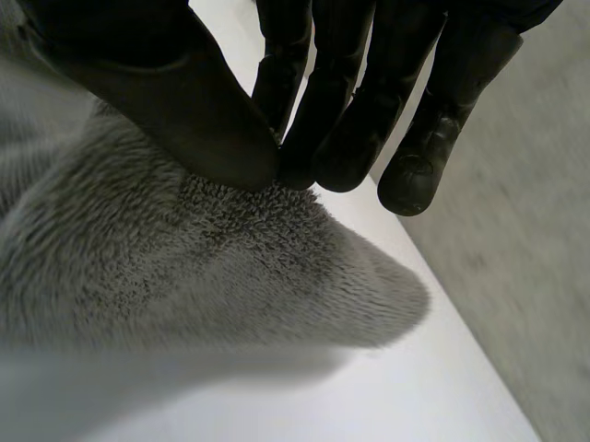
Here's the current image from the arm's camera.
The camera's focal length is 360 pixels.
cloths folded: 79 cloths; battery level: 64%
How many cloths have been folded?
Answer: 79 cloths have been folded.
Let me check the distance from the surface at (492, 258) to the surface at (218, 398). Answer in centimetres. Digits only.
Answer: 52.3
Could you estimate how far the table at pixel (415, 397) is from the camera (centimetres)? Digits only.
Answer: 35.1
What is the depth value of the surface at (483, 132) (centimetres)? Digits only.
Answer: 58.8
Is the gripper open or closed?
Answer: Mostly closed, pinching something.
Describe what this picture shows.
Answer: A black robotic hand is pinching a fuzzy grey cloth that lies on a white surface, with a blurry grey floor at the right.
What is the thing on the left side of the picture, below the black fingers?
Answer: It is a piece of soft, fuzzy grey fabric that looks like a towel.
